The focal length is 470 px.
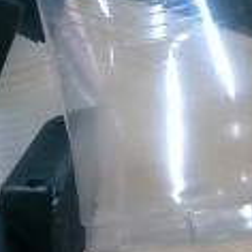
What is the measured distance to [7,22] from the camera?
0.078m

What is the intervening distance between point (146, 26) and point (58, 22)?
0.015 metres

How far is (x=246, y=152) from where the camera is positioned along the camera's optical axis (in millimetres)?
74

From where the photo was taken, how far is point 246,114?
7.4 cm

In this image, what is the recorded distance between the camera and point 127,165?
76mm

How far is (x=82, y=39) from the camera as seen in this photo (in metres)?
0.077

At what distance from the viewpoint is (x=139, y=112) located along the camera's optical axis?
75mm

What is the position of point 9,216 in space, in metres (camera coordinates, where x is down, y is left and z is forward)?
(0.014, 0.017, 0.071)

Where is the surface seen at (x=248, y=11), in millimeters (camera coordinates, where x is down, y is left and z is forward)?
(-18, -20, 74)

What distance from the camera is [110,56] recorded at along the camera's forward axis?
76mm

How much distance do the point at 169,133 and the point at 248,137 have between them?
1.3 centimetres

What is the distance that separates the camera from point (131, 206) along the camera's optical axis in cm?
7.5

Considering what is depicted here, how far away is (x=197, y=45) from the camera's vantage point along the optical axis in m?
0.074

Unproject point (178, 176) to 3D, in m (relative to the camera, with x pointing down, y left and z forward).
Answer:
(0.008, -0.008, 0.074)
